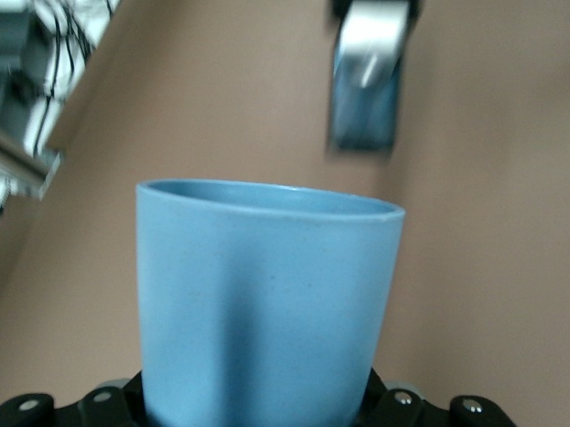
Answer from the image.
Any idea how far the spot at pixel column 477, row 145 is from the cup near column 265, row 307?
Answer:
approximately 586 millimetres
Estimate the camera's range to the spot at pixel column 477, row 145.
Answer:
approximately 563 millimetres
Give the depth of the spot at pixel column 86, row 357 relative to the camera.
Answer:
approximately 455 millimetres
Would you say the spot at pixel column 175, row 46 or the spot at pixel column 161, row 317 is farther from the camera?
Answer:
the spot at pixel column 175, row 46
